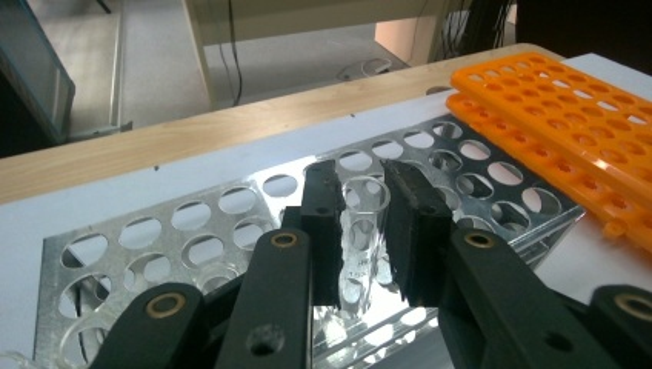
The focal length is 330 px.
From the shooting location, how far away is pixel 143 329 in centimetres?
5.3

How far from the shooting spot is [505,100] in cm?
29.2

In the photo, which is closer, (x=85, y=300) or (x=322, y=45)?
(x=85, y=300)

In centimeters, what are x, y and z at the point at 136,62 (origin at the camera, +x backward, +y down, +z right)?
(-197.9, -73.1, -113.2)

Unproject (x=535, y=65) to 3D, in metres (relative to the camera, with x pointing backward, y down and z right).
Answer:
(-0.343, -0.124, 0.218)

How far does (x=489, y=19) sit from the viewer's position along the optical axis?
126.7cm

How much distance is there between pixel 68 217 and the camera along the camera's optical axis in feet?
0.842

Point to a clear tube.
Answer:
[365, 231]

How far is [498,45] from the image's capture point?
134.7 centimetres

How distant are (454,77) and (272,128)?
0.196 metres

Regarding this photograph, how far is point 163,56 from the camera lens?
2.038 m

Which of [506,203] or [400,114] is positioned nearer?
[506,203]

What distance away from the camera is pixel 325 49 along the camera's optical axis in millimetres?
2059

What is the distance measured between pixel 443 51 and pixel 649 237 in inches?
66.12

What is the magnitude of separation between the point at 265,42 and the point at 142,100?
87.7cm

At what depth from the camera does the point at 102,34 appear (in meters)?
2.307

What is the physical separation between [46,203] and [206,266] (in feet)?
0.703

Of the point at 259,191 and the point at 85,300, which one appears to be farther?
the point at 259,191
